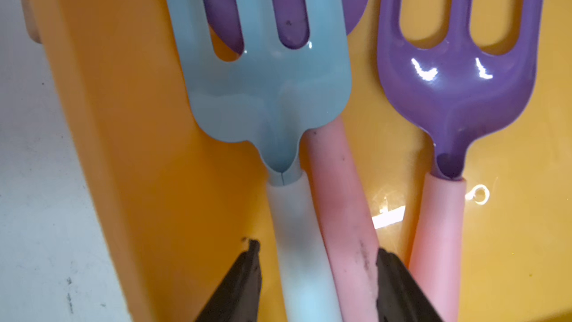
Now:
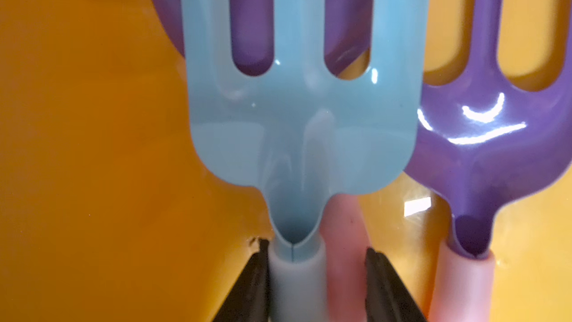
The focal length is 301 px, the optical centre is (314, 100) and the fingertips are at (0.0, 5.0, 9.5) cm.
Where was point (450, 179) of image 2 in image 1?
[434, 122]
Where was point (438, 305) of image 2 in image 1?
[424, 218]
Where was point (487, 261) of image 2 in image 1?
[461, 181]
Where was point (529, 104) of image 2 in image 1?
[494, 65]
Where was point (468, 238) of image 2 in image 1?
[446, 165]
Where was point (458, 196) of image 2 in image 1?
[440, 135]
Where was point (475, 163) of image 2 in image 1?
[453, 110]
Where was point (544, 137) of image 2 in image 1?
[505, 89]
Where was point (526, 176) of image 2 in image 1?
[492, 119]
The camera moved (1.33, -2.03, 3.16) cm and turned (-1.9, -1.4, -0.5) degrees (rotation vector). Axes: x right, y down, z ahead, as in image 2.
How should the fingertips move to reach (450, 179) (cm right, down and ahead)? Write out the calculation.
Match in image 1: (434, 122)
Lens distortion: small
Corrected for the turn = (434, 122) rotated by (1.9, 1.4, 0.5) degrees = (442, 113)
Shift in y = 113 - 179 = -66 px
Pixels from centre = 113 - 100 = 13 px
Depth = (focal length * move down - pixels from centre * move ahead) / shift = (301 * (-2.03) - 13 * 3.16) / (-66) = (-611.03 - 41.08) / (-66) = -652.11 / (-66) = 9.9 cm
Right of the camera: about 4.5 cm
Down from the camera: about 2.4 cm
Offset = (right, down, depth) - fingertips = (4.5, 2.4, 9.9) - (0.0, 5.0, 9.5) = (4.5, -2.6, 0.4) cm
Is that point where the fingertips would close? no
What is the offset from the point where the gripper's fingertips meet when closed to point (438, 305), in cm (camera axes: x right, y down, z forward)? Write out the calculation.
Match in image 1: (424, 218)
Lens distortion: small
Corrected for the turn = (424, 218) rotated by (1.9, 1.4, 0.5) degrees = (430, 209)
Shift in y = 209 - 305 = -96 px
Pixels from centre = 209 - 100 = 109 px
Depth = (focal length * move down - pixels from centre * move ahead) / shift = (301 * (-2.03) - 109 * 3.16) / (-96) = (-611.03 - 344.44) / (-96) = -955.47 / (-96) = 10.0 cm
Right of the camera: about 4.1 cm
Down from the camera: about 6.4 cm
Offset = (right, down, depth) - fingertips = (4.1, 6.4, 10.0) - (0.0, 5.0, 9.5) = (4.1, 1.4, 0.5) cm
Is that point where the fingertips would close? maybe
